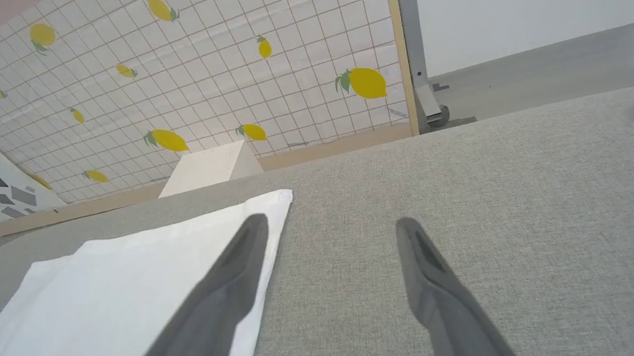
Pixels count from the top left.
The direct distance between the garment near (x=95, y=314) and the white box near (x=208, y=165) works out to 0.618 m.
Along the camera's viewing axis, the lemon-print grid panel near (x=194, y=70) is 0.784 m out.
Of pixel (x=287, y=2) and the white box near (x=208, y=165), the camera is closer to pixel (x=287, y=2).
The photo places the garment near (x=95, y=314) at a depth of 0.286 m.
Pixel (x=55, y=18) has a depth from the camera of 0.724 m.
When pixel (x=575, y=312) and pixel (x=58, y=118) are compared by camera distance, the farther is pixel (x=58, y=118).
